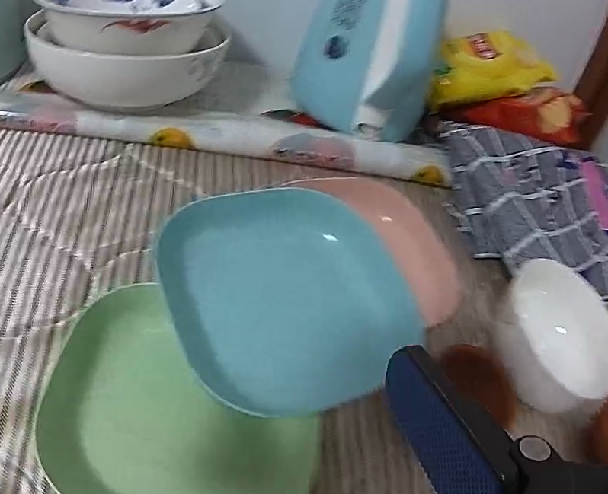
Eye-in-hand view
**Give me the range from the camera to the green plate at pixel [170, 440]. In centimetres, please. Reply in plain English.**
Measured from the camera, the green plate at pixel [170, 440] is 23.0 centimetres away.

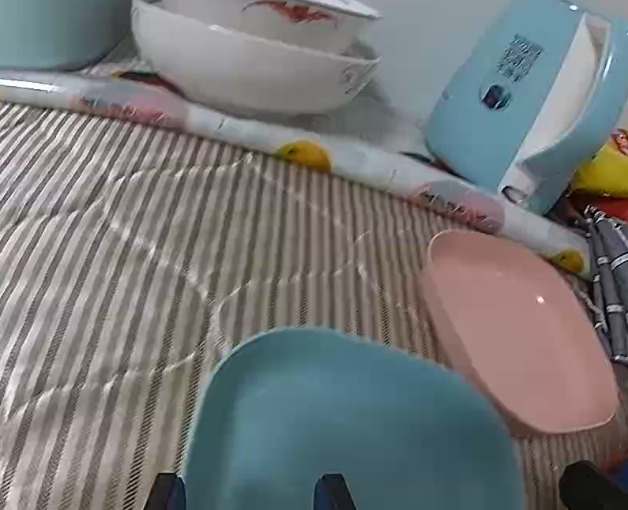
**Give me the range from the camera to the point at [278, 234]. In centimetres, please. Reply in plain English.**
Measured from the camera, the point at [278, 234] is 28.3 centimetres away.

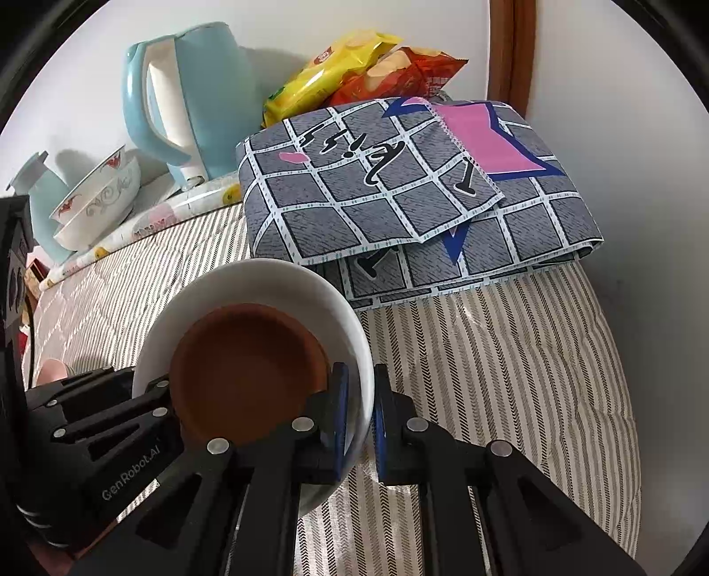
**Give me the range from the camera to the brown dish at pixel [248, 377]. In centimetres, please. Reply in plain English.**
Measured from the camera, the brown dish at pixel [248, 377] is 12.1 centimetres away.

